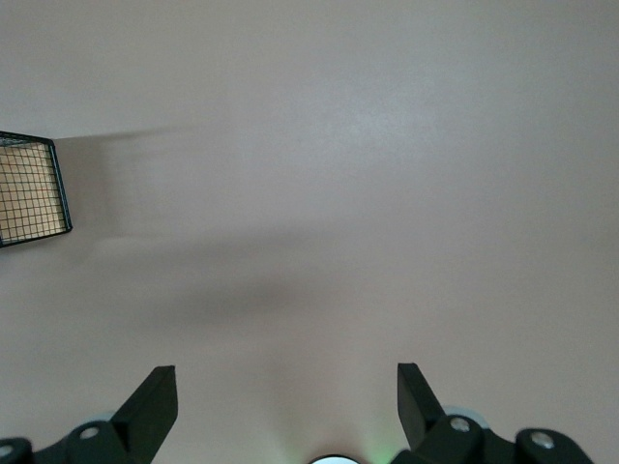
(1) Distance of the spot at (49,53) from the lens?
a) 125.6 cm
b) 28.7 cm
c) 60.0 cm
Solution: c) 60.0 cm
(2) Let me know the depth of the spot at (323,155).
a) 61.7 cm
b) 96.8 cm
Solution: a) 61.7 cm
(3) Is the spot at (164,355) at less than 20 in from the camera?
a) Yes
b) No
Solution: b) No
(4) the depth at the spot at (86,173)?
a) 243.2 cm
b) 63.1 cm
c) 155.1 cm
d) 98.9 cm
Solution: b) 63.1 cm
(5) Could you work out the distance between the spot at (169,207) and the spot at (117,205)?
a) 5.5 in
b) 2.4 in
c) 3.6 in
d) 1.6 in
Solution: c) 3.6 in
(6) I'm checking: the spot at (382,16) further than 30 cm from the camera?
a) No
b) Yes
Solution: b) Yes
